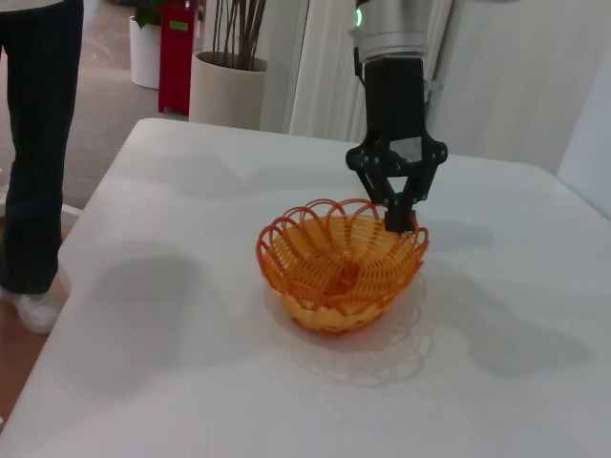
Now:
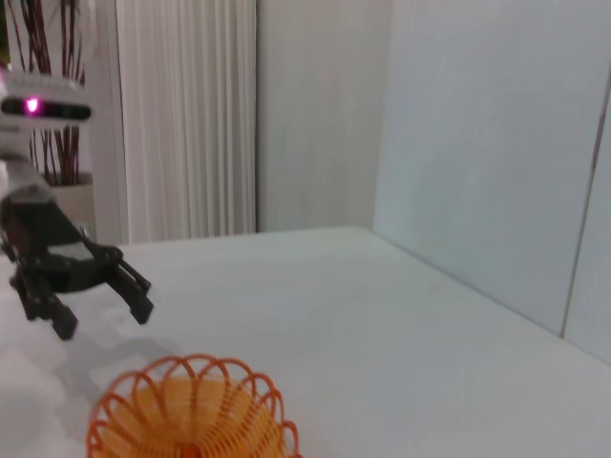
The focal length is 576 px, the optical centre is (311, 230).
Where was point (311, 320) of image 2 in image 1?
[473, 258]
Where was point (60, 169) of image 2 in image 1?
[239, 51]
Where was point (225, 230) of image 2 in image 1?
hidden
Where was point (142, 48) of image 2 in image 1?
out of view
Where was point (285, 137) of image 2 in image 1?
[473, 55]
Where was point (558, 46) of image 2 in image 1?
out of view
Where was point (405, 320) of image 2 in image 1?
[582, 284]
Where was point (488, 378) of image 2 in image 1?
out of view
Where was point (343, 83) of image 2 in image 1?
[560, 1]
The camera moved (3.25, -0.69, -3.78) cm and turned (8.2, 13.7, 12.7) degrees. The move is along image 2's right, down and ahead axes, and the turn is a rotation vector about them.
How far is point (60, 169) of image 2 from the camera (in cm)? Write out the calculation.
In image 1: (239, 51)
Lens distortion: small
With the camera's turn undone = (239, 51) rotated by (-8.2, -13.7, -12.7) degrees = (67, 165)
Disparity in x = 67 − 60 = 7 px, too small to triangulate
Depth ≈ 226.8 cm
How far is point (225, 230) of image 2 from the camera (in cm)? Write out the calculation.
In image 1: hidden, so can't triangulate
Depth ≈ 185.7 cm
